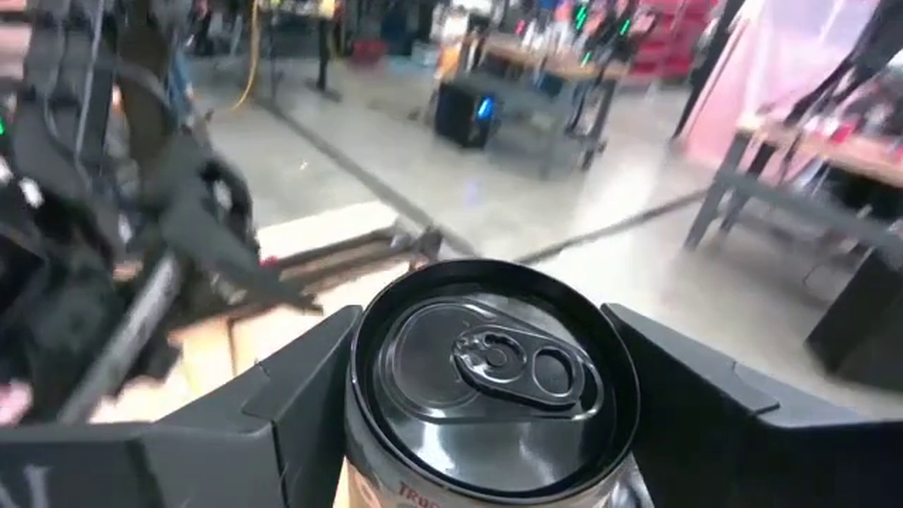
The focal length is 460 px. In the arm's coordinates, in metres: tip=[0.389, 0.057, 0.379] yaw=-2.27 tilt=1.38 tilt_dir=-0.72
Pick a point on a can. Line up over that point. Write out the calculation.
Can: at (486, 381)
Going straight down, the gripper lands at: (493, 328)
Offset right in the picture ≈ -0.005 m
Offset up in the picture ≈ -0.025 m
Picture right, in the arm's axes = (cos(yaw), sin(yaw)) = (cos(-2.27), sin(-2.27)) = (-0.644, -0.765)
Picture up, in the arm's axes = (-sin(yaw), cos(yaw)) = (0.765, -0.644)
Move = offset right × picture right + offset up × picture up = -0.005 × (-0.644, -0.765) + (-0.025) × (0.765, -0.644) = (-0.016, 0.020) m
Goal = tip + move = (0.389, 0.057) + (-0.016, 0.020) = (0.373, 0.077) m
Distance to move = √((-0.016)² + 0.020²) = 0.026 m
Lined up before the move (within 0.02 m)? 0.026 ≥ 0.02, so no
